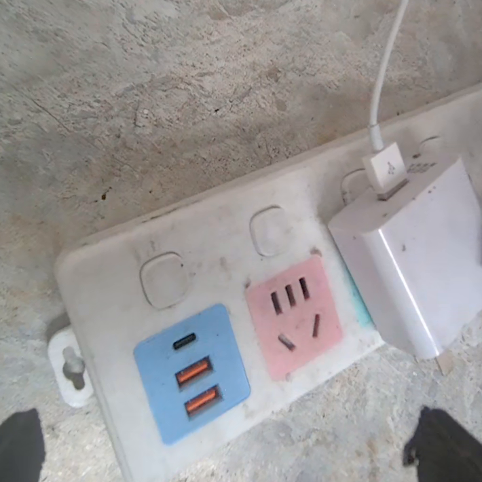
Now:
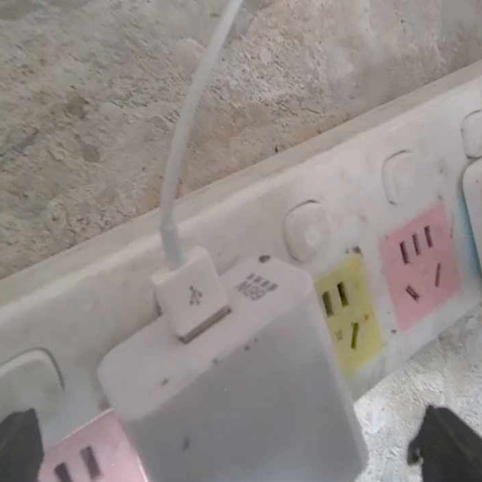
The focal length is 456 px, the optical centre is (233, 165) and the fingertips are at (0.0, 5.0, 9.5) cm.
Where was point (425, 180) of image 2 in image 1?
out of view
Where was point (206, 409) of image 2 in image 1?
[411, 228]
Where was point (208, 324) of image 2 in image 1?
[397, 188]
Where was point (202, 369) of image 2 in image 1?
[407, 204]
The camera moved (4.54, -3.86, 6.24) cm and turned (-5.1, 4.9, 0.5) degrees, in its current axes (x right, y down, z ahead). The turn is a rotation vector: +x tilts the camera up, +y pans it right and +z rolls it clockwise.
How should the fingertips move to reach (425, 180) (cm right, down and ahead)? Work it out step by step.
Match in image 1: out of view, so can't triangulate
Estimated depth ≈ 15.6 cm
Right of the camera = (x - centre x) · depth / focal length = (425 - 233) · 15.6 / 456 = 6.6 cm
Down from the camera = (y - centre y) · depth / focal length = (180 - 165) · 15.6 / 456 = 0.5 cm
From the fingertips = (right, down, depth) - fingertips = (6.6, 0.5, 15.6) - (0.0, 5.0, 9.5) = (6.6, -4.5, 6.1) cm
Would the fingertips close on that exact spot? no
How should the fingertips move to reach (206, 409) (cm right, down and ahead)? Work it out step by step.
Match in image 1: (411, 228)
Lens distortion: small
Without the rotation = (411, 228) rotated by (5.1, -4.9, -0.5) degrees = (367, 184)
Disparity in y = 184 - 409 = -225 px
Pixels from centre = 184 - 165 = 19 px
Depth = (focal length · move down - pixels from centre · move ahead) / disparity = (456 · (-3.86) - 19 · 6.24) / (-225) = (-1760.16 - 118.56) / (-225) = -1878.72 / (-225) = 8.3 cm
Right of the camera ≈ -0.5 cm
Down from the camera ≈ 4.2 cm
From the fingertips = (right, down, depth) - fingertips = (-0.5, 4.2, 8.3) - (0.0, 5.0, 9.5) = (-0.5, -0.8, -1.2) cm
Would the fingertips close on that exact spot? maybe
